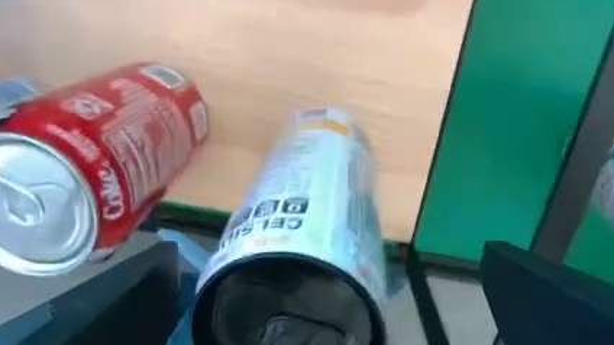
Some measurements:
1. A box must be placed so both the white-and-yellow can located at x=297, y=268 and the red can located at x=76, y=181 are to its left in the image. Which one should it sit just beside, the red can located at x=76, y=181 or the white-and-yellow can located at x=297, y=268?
The white-and-yellow can.
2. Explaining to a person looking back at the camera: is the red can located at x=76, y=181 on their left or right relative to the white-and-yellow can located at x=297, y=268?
Right.
